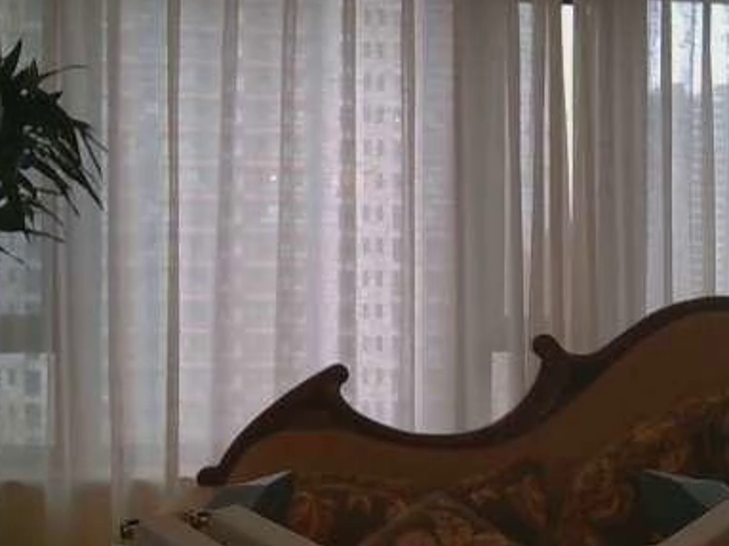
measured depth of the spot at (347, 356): 2.54 m
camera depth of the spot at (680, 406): 1.80 m
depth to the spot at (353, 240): 2.58 m
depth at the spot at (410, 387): 2.56 m
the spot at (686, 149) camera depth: 2.67 m
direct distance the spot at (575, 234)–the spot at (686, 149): 0.53 m
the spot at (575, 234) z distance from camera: 2.63 m
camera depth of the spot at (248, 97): 2.59 m
